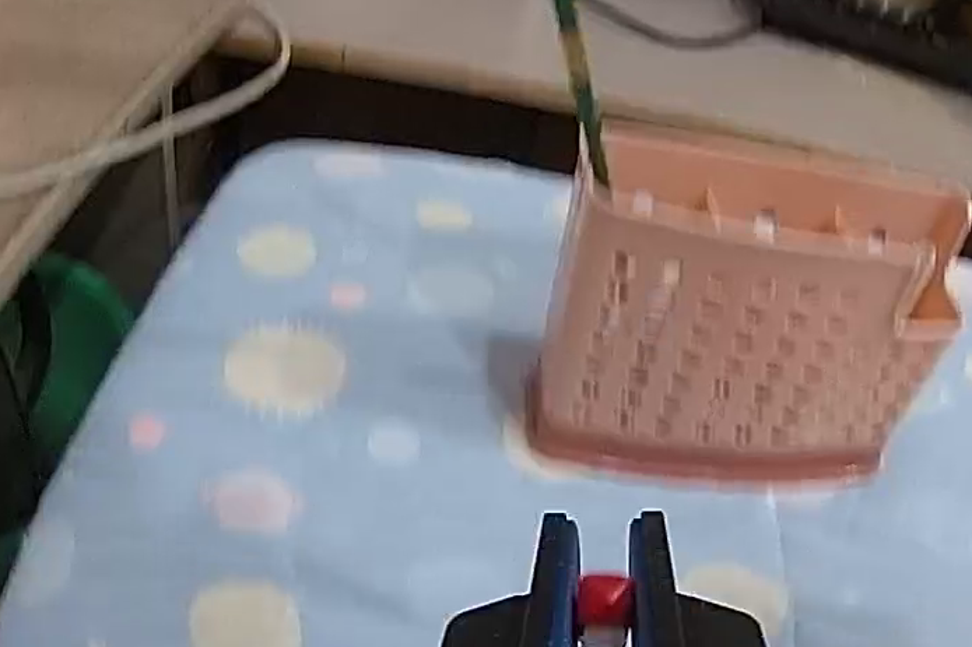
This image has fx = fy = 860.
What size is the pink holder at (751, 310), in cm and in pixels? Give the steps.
True size ≈ 15.9 cm
Edges: (724, 480), (781, 148)
Size in pixels = sqrt((781 - 724)^2 + (480 - 148)^2) = 337 px
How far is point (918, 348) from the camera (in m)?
0.372
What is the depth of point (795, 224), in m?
0.392
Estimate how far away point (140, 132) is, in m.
0.435
